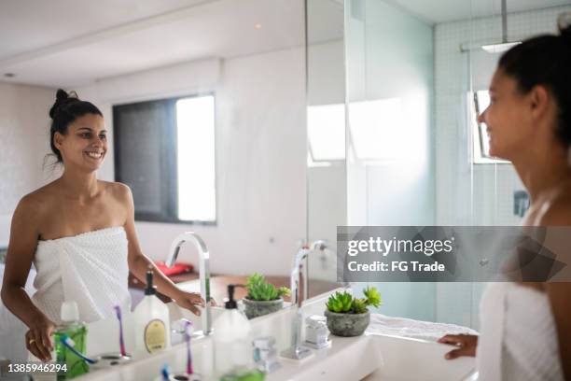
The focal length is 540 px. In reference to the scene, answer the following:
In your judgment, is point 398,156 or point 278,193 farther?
point 398,156

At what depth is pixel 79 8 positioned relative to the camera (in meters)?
1.15

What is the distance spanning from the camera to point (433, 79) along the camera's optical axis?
330 centimetres

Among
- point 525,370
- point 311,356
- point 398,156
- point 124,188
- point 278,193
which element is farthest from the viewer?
point 398,156

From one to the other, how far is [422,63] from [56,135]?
2.63 m

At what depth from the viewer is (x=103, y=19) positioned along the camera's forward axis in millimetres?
1186

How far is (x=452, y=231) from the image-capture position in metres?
3.18

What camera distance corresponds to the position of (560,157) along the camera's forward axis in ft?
3.26

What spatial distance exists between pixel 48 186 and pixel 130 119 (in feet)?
0.76

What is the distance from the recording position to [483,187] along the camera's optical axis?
3004mm

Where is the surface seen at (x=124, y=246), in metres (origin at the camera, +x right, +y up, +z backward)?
(-0.36, -0.12, -1.19)

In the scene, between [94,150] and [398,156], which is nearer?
[94,150]

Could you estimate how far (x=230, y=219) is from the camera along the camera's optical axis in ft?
5.07

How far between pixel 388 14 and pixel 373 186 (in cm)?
97

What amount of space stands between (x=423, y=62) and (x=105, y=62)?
2493 millimetres

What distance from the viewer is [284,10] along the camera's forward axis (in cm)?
192

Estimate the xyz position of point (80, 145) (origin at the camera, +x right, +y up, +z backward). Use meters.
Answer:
(-0.42, 0.09, -1.10)

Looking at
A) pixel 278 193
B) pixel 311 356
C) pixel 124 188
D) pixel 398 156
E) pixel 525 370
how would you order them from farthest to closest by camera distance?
pixel 398 156
pixel 278 193
pixel 311 356
pixel 124 188
pixel 525 370

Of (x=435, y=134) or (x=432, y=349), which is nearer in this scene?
(x=432, y=349)

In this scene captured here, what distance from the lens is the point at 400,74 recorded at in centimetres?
310

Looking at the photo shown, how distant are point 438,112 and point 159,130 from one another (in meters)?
2.32

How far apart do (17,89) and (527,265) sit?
3.50 feet

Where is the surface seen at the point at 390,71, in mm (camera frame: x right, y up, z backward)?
(581, 658, -2980)
